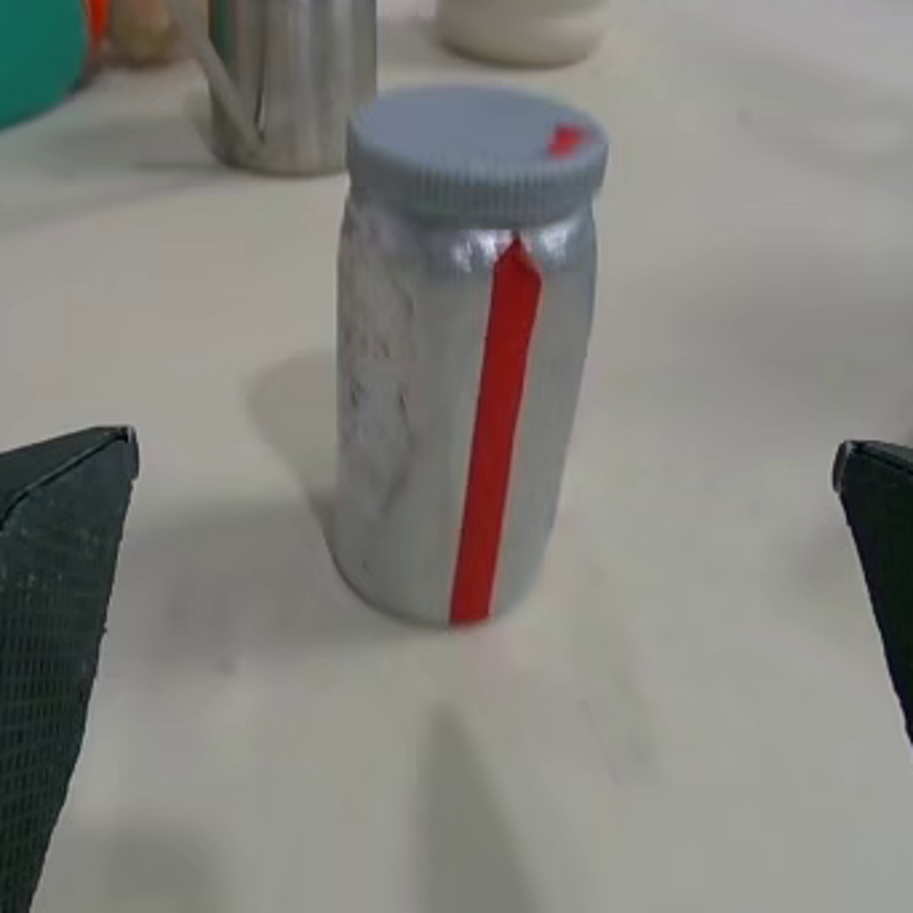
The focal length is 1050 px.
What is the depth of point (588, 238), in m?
0.205
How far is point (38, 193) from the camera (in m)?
0.444
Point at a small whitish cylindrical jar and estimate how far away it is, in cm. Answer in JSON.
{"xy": [465, 238], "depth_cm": 19.1}
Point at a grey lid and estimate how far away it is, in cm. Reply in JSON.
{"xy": [455, 153], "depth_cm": 19.2}
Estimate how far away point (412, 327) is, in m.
0.200
